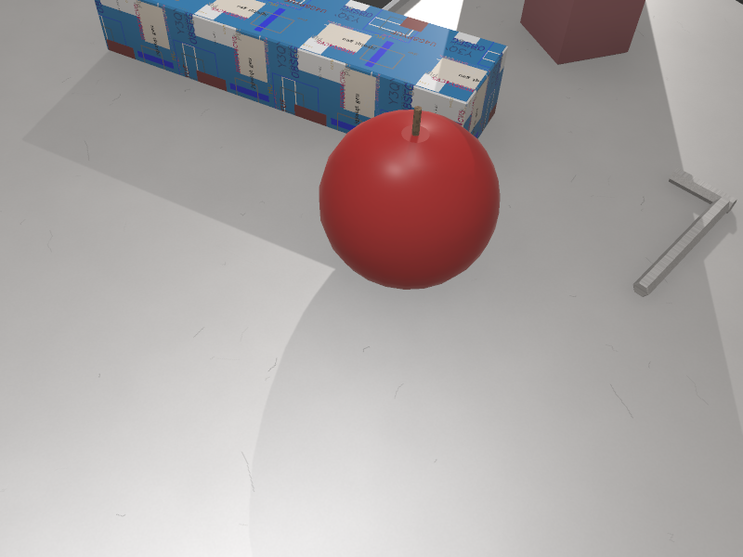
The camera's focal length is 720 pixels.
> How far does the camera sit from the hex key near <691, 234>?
From the viewpoint of this photo, the hex key near <691, 234> is 0.288 m away.
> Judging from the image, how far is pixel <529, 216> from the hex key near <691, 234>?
The estimated distance from the hex key near <691, 234> to pixel <529, 216> is 0.064 m.
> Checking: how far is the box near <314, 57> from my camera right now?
The z-distance from the camera to the box near <314, 57> is 0.309 m.
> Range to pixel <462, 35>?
From the viewpoint of this photo, pixel <462, 35> is 0.321 m away.
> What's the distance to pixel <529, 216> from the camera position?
Looking through the camera, pixel <529, 216> is about 0.301 m away.
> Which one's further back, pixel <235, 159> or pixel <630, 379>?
As for pixel <235, 159> and pixel <630, 379>, the farther away is pixel <235, 159>.
